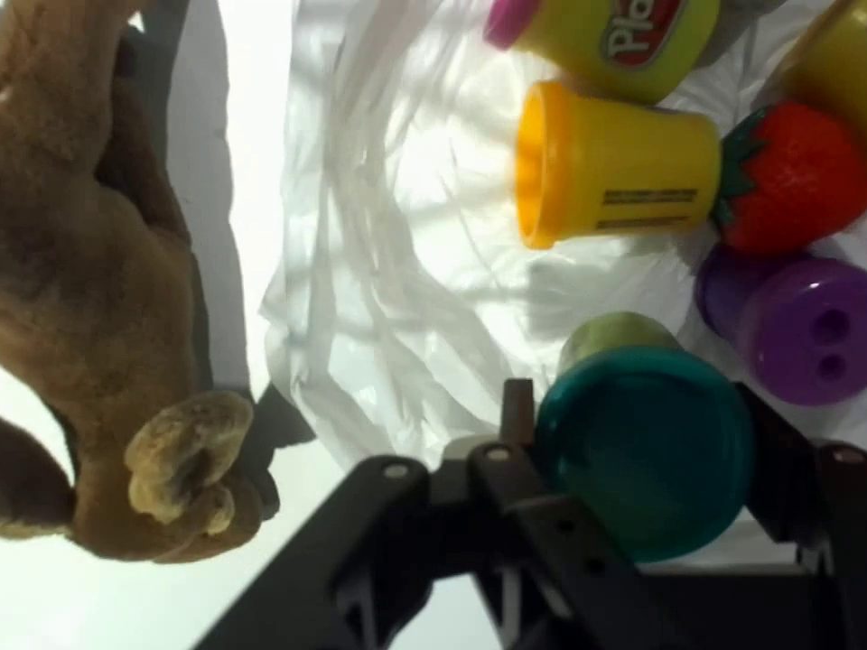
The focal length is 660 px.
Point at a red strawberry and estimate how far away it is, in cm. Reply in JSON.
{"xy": [797, 176], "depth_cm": 19.1}
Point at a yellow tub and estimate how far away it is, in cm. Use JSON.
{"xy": [639, 171], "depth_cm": 19.4}
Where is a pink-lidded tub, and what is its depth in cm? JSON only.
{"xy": [625, 41], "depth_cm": 18.3}
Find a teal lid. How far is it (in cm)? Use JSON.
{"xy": [647, 470], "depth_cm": 15.3}
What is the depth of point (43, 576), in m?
0.299
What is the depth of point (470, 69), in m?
0.221
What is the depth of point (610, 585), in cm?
8.4
